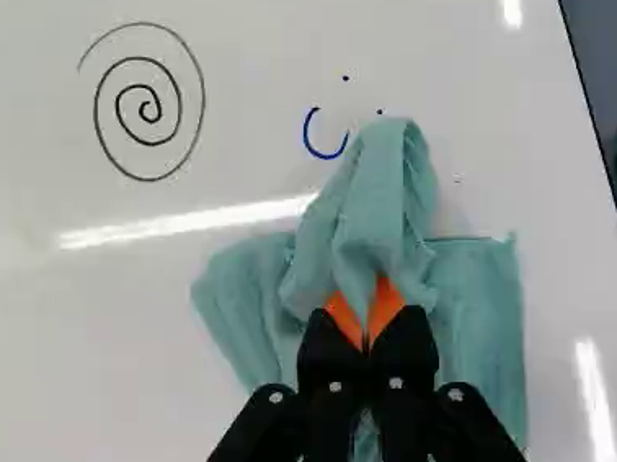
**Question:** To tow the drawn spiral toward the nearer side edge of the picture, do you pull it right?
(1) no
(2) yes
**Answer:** (1)

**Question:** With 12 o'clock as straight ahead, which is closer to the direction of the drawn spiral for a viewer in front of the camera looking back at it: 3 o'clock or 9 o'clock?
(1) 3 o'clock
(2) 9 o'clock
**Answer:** (1)

